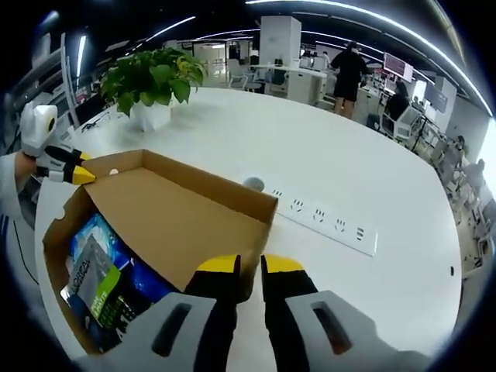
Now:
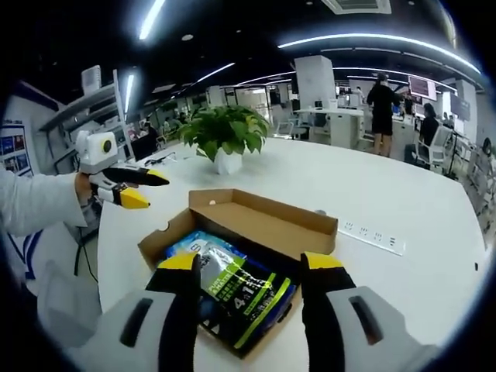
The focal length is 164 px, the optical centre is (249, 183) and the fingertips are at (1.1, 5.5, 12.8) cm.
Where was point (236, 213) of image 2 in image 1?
[143, 185]
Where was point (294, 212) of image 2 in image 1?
[221, 188]
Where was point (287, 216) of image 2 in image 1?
[213, 193]
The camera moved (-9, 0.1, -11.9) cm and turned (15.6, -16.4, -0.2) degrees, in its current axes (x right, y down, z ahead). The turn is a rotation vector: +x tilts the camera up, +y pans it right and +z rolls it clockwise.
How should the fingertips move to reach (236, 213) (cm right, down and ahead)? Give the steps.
Same point in image 1: (143, 185)
Lens distortion: too large to triangulate
Depth ≈ 37.9 cm
Right of the camera ≈ -2.9 cm
Down from the camera ≈ 7.1 cm
Offset = (right, down, depth) − fingertips = (-2.9, 7.1, 37.9) − (1.1, 5.5, 12.8) = (-4.0, 1.6, 25.1) cm
Is that point where the fingertips would close? no
